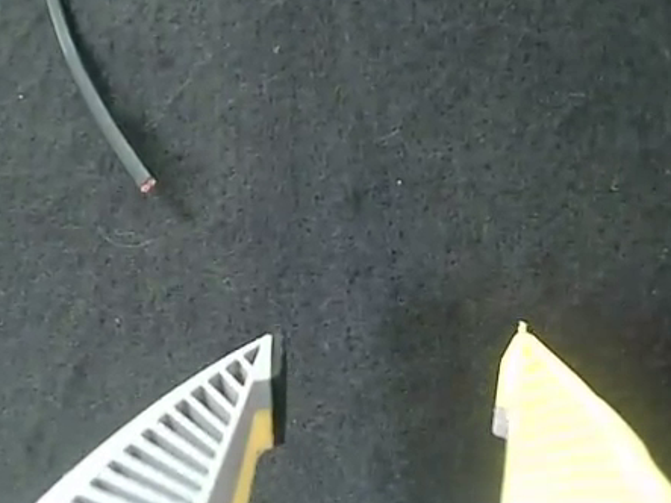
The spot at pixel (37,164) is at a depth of 7.5 inches.
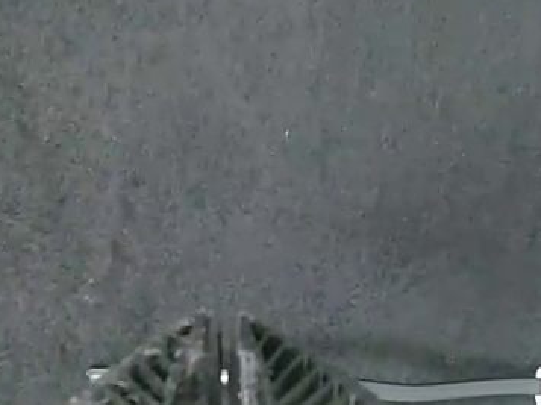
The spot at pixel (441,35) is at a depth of 7.4 inches.
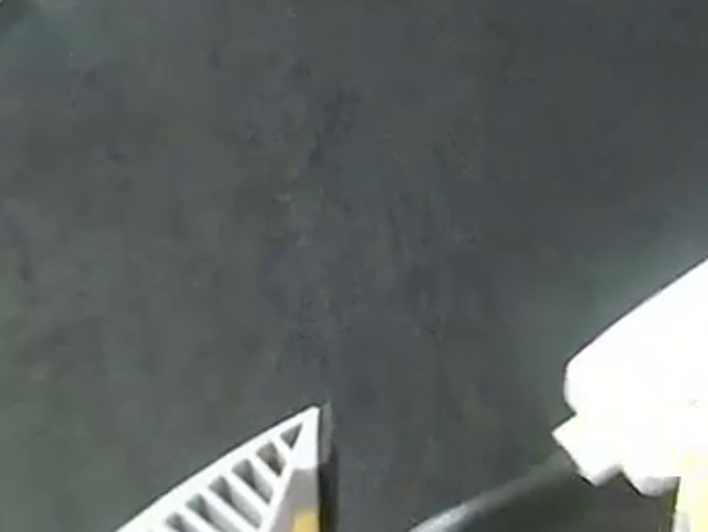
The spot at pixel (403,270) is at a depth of 8.7 inches.
